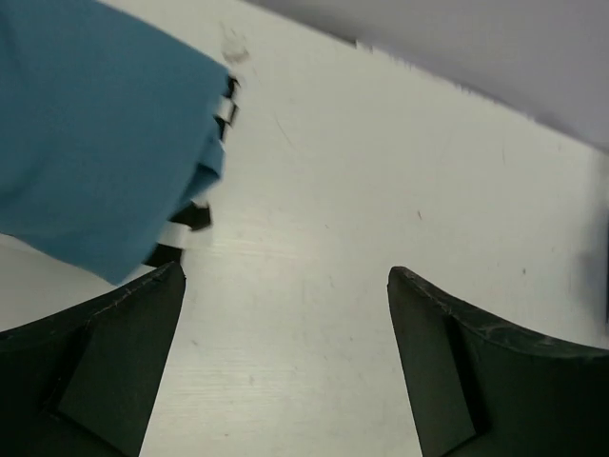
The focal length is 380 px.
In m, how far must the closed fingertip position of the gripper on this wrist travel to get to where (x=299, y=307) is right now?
0.24

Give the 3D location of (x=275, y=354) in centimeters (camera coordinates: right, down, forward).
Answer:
(-2.1, 12.0, 36.5)

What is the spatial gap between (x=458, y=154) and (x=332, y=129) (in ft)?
0.63

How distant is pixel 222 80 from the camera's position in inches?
11.74

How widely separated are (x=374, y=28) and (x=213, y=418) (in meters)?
0.42

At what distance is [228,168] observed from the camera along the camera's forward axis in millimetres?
356

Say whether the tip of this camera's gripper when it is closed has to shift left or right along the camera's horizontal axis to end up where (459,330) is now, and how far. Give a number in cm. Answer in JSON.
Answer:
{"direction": "right", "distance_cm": 4.2}

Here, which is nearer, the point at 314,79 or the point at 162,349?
the point at 162,349

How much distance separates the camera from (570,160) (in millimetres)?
599

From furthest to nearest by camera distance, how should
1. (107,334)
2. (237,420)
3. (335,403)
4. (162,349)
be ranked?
(335,403)
(237,420)
(162,349)
(107,334)

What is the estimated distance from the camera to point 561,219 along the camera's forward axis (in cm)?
57.9

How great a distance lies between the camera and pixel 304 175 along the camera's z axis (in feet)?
1.28

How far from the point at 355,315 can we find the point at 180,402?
0.19 metres

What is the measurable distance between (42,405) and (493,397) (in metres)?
0.09

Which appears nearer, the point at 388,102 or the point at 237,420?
the point at 237,420

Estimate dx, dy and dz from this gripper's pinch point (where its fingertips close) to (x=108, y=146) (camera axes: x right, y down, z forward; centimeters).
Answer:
(-12.3, -7.5, 10.4)

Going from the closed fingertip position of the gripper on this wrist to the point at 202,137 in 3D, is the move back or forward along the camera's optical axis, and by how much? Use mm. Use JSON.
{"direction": "forward", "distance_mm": 136}

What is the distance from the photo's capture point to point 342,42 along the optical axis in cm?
42.1

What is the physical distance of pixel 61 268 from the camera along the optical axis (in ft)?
0.96

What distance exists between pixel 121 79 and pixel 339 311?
291mm

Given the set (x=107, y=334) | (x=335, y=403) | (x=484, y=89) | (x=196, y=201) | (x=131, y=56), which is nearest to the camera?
(x=107, y=334)

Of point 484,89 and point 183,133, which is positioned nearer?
point 183,133

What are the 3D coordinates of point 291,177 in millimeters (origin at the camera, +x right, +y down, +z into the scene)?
(-6, -56, 383)

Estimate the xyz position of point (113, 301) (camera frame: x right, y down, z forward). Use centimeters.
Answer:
(-5.1, 1.9, 10.3)

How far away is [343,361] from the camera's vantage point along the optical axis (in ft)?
1.30

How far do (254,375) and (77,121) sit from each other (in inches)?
10.20

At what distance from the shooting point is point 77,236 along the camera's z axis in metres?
0.26
